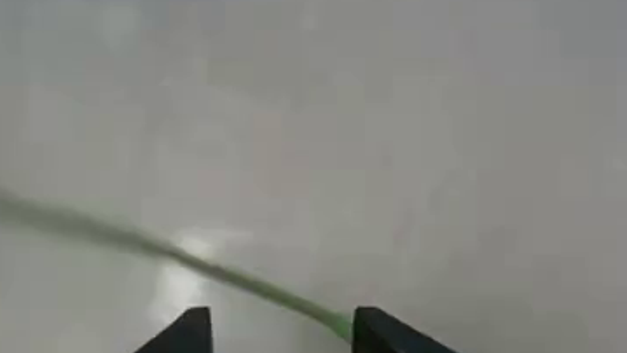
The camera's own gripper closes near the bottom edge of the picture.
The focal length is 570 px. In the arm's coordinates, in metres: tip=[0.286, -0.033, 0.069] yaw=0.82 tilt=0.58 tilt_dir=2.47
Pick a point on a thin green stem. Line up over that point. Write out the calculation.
Thin green stem: at (243, 282)
Where the gripper would land: (275, 349)
Gap right in the picture ≈ -0.011 m
Gap up in the picture ≈ 0.022 m
Picture right, in the arm's axes = (cos(yaw), sin(yaw)) = (cos(0.82), sin(0.82)) = (0.682, 0.731)
Picture up, in the arm's axes = (-sin(yaw), cos(yaw)) = (-0.731, 0.682)
Move = gap right × picture right + gap up × picture up = -0.011 × (0.682, 0.731) + 0.022 × (-0.731, 0.682) = (-0.024, 0.007) m
Goal = tip + move = (0.286, -0.033) + (-0.024, 0.007) = (0.262, -0.026) m
Length of the move = √((-0.024)² + 0.007²) = 0.025 m
Already lined up (within 0.02 m)? 0.025 ≥ 0.02, so no
